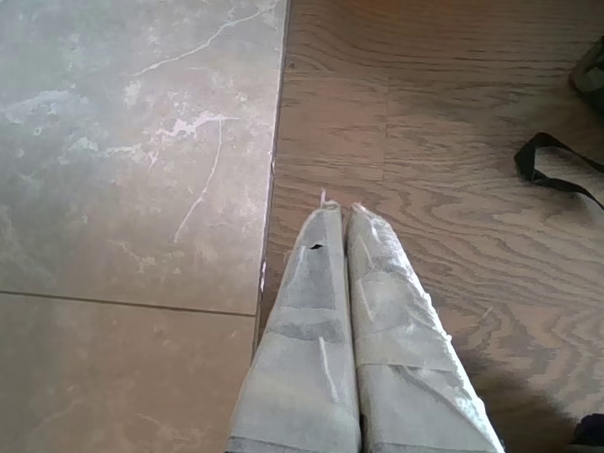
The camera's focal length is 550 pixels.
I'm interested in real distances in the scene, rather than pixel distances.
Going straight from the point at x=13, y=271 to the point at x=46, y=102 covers 20.3 cm.
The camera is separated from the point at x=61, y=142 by 63.4 cm.
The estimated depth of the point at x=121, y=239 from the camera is 61.5 cm.
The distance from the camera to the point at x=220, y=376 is 58.8 cm.
